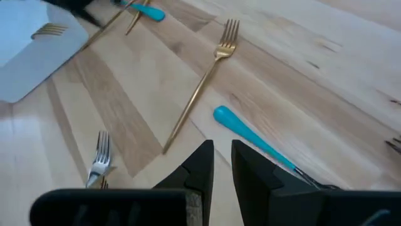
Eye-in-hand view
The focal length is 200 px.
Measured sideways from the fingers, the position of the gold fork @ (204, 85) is one centimetre left.
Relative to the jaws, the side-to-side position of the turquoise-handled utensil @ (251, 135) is four centimetres right.
